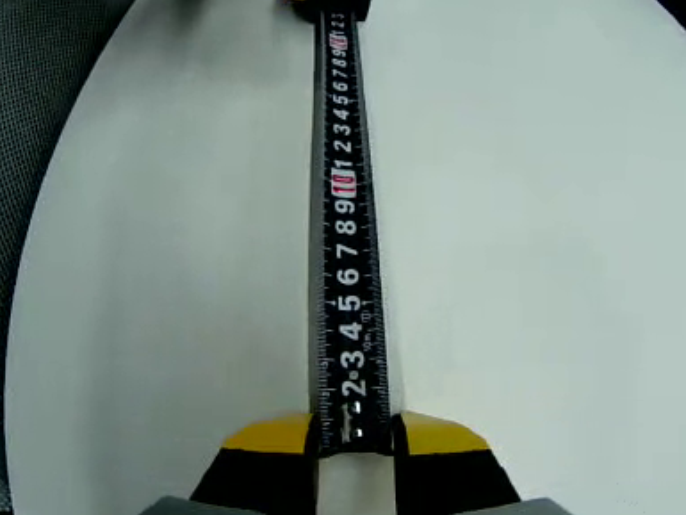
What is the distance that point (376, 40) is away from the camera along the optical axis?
20.3cm

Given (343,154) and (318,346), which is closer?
(318,346)

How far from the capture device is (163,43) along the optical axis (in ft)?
0.697

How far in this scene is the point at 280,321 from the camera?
0.144 meters

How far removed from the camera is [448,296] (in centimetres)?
14.5

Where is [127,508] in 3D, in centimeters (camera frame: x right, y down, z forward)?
(-9.0, 10.7, 11.4)

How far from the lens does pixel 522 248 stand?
15.2 cm

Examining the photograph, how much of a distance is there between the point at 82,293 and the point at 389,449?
0.149 m

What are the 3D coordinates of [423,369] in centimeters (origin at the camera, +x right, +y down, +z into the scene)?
(3.0, 4.2, 13.6)

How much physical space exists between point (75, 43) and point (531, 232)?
1.161 feet

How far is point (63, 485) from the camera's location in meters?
0.114

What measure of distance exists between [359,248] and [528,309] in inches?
2.95

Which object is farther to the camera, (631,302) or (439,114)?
(439,114)

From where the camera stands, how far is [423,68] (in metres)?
0.192

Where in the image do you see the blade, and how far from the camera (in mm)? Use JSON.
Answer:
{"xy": [343, 191], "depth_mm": 146}

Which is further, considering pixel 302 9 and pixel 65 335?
pixel 302 9

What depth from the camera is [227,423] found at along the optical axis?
12.9 cm

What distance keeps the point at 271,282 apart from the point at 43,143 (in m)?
0.218
